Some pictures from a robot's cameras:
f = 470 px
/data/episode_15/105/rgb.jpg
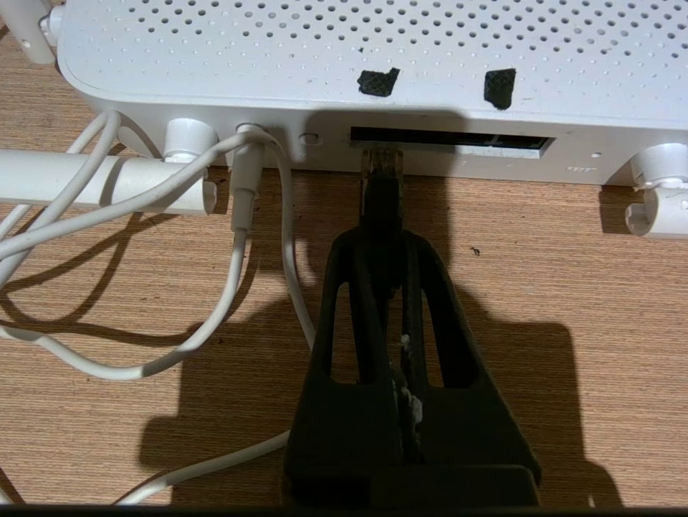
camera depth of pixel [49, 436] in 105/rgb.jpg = 12.9 centimetres
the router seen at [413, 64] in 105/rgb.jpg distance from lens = 12.3 centimetres
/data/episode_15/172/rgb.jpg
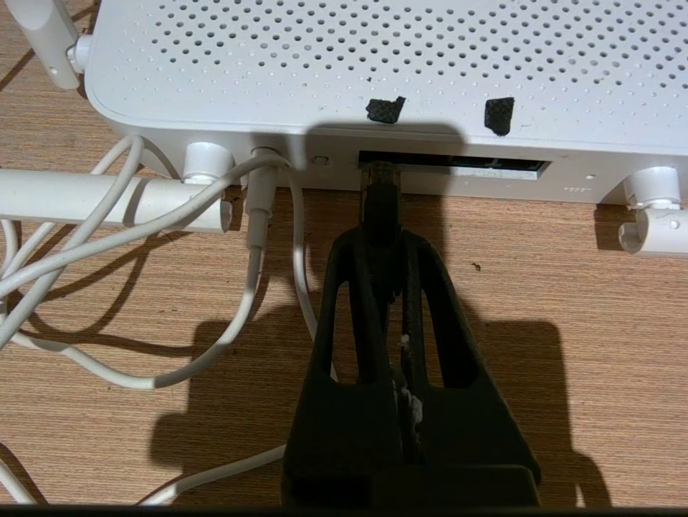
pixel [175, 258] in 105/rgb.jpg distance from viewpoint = 14.6 centimetres
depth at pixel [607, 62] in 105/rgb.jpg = 12.3 centimetres
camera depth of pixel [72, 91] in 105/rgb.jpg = 16.2 centimetres
